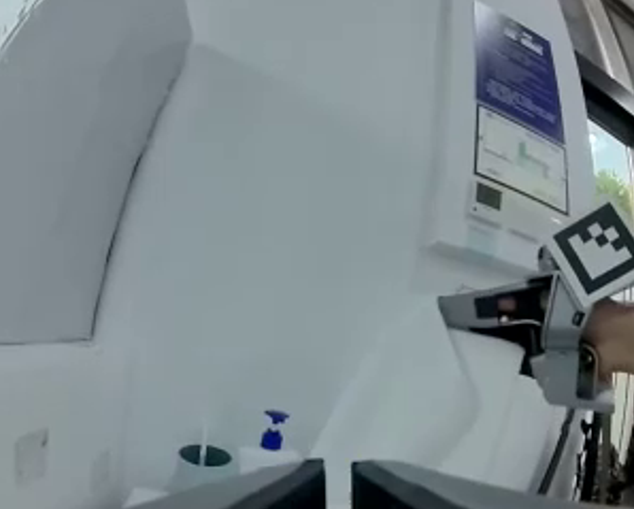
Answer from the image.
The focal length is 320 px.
Between pixel (237, 184) and pixel (56, 250), the greater distance from the camera belongs to pixel (237, 184).
Subtracting the depth of pixel (286, 209) from that of pixel (501, 77) gives 6 inches.
Looking through the camera, pixel (258, 92) is about 27 inches away.
A straight line from pixel (258, 92) to pixel (232, 507) would be 30 inches long.
